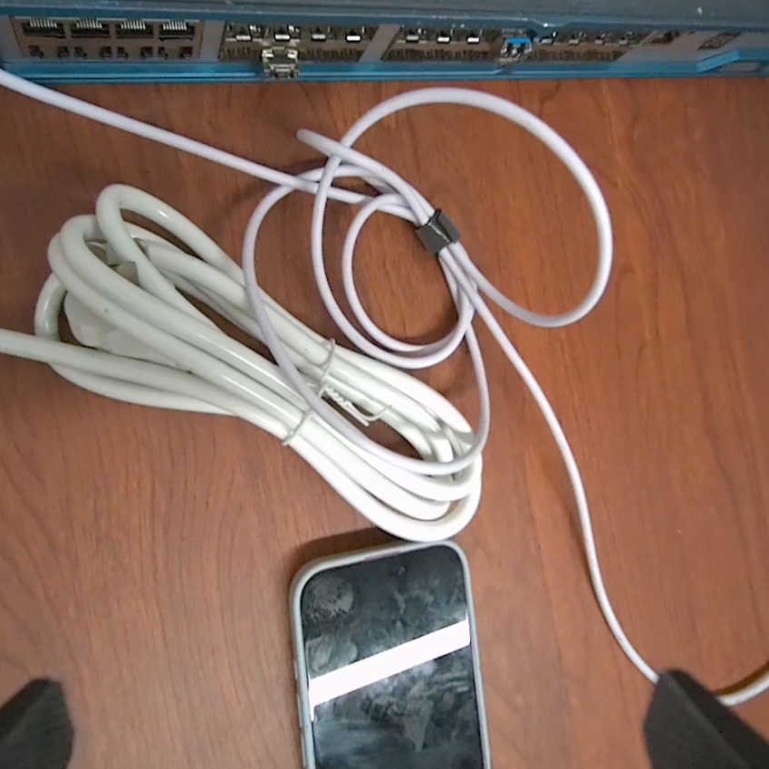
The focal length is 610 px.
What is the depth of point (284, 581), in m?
0.238
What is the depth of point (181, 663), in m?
0.223
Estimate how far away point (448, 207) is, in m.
0.273
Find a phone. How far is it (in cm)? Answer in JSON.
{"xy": [387, 651], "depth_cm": 24.0}
